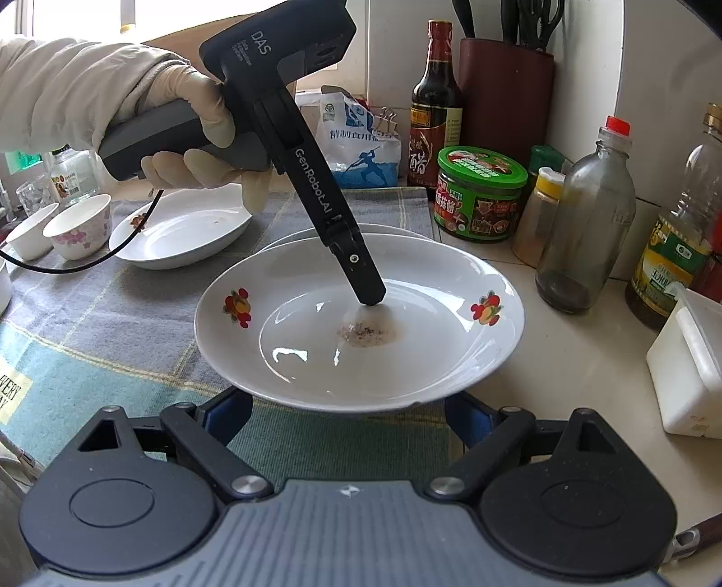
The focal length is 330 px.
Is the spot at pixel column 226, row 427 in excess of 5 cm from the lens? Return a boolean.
True
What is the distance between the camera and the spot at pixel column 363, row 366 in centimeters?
15.9
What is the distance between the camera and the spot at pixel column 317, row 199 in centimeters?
15.4
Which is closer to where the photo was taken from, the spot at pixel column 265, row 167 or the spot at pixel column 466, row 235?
spot at pixel column 265, row 167
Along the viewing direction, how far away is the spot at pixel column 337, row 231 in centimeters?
16.2
